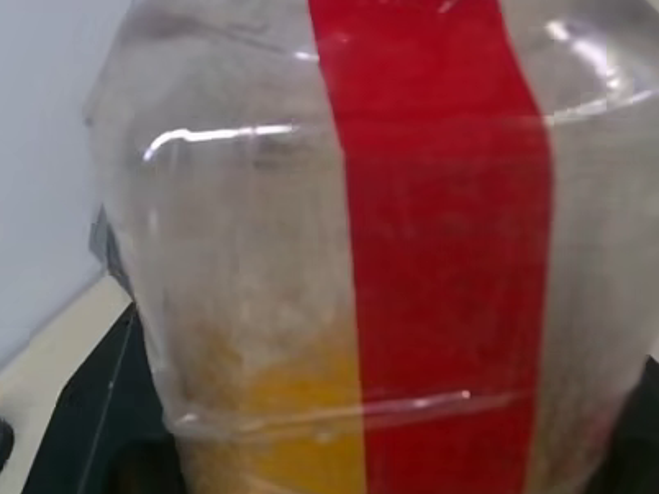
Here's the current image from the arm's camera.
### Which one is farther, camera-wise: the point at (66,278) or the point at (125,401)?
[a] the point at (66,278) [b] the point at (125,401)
a

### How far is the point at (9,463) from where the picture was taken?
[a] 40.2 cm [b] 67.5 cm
a

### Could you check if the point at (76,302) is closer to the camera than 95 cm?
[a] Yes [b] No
a

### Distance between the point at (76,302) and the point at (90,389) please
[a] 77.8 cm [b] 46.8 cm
b

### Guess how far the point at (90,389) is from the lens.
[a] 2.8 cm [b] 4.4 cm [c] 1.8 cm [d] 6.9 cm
d

